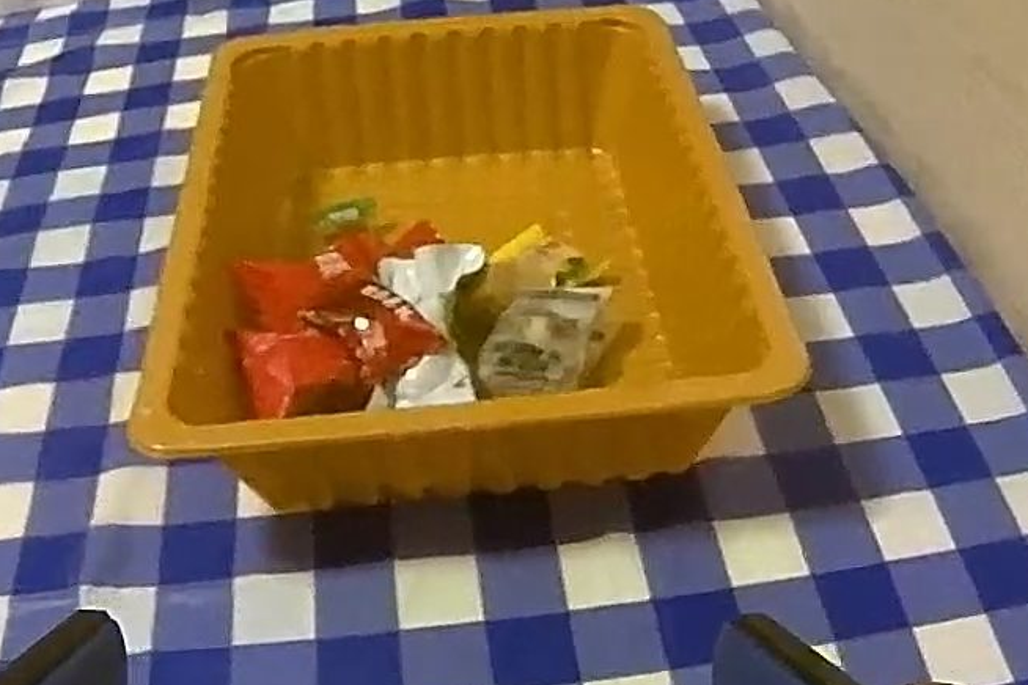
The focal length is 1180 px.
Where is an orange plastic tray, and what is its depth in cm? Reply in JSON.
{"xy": [480, 124], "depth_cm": 56.6}
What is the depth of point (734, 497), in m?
0.402
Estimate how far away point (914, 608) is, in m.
0.357
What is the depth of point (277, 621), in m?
0.380
